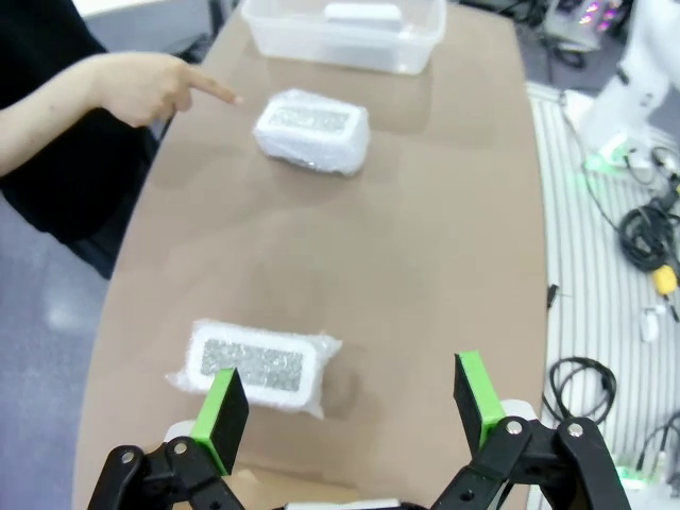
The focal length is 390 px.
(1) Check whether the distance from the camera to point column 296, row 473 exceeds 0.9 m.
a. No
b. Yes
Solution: a. No
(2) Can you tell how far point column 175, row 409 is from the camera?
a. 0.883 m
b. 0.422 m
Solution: b. 0.422 m
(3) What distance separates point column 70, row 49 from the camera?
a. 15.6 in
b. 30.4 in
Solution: a. 15.6 in
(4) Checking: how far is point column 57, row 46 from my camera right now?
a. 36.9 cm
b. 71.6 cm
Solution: a. 36.9 cm
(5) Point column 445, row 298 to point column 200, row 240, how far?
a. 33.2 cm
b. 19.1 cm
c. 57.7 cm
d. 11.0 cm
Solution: a. 33.2 cm
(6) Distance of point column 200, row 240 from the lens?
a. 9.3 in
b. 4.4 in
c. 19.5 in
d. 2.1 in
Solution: c. 19.5 in
